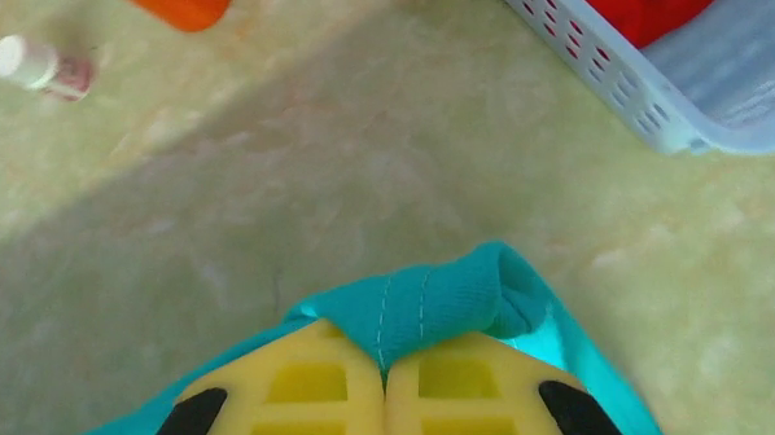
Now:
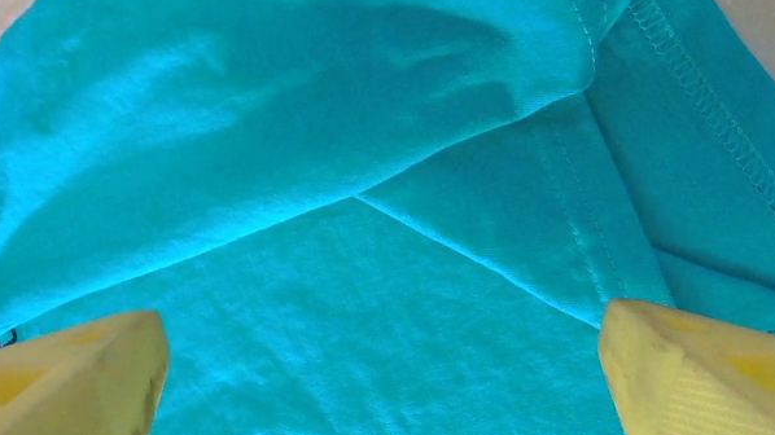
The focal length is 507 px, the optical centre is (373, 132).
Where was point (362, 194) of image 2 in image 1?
hidden
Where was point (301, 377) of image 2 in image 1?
out of view
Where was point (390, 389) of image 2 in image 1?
out of view
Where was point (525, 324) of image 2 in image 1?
out of view
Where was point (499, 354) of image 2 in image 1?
out of view
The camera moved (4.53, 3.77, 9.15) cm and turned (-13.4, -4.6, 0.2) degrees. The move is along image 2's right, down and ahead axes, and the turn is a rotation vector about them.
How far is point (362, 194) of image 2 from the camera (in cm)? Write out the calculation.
Same point in image 1: hidden, so can't triangulate
Depth ~ 15.7 cm
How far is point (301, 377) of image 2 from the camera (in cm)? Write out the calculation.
Same point in image 1: out of view, so can't triangulate
Depth ~ 17.1 cm
